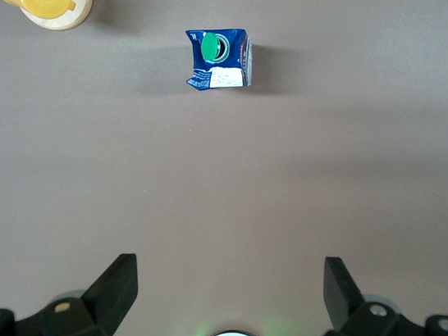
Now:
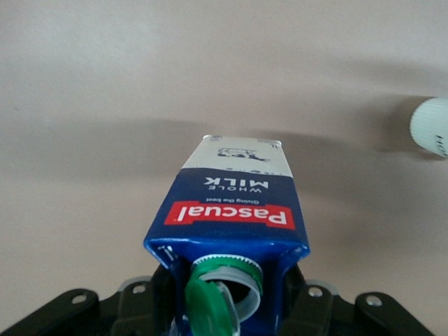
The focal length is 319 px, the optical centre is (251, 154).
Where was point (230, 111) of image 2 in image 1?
[356, 68]
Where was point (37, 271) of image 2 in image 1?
[209, 213]
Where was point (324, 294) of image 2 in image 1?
on the gripper
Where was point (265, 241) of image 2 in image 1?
moved
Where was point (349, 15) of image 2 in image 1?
out of view
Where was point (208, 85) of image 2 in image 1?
[339, 50]
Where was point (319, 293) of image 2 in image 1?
on the gripper
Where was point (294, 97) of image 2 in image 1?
[407, 51]
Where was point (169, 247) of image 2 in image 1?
moved
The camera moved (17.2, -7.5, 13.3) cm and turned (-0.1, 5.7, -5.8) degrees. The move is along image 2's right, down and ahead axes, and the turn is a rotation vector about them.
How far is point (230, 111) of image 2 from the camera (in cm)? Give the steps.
In image 1: (356, 68)
Lens distortion: small
Corrected for the turn = (356, 68) rotated by (0.1, -5.7, 5.8) degrees = (330, 79)
Parallax in x = 330 - 230 = 100 px
Pixels from centre = 330 - 251 = 79 px
Depth = (focal length · move right - pixels from centre · move ahead) / parallax = (319 · 17.2 - 79 · 13.3) / 100 = (5486.8 - 1050.7) / 100 = 4436.1 / 100 = 44.4 cm
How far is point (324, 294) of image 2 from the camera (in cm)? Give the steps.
In image 1: it moves with the camera, so can't triangulate
Depth ≈ 11.5 cm
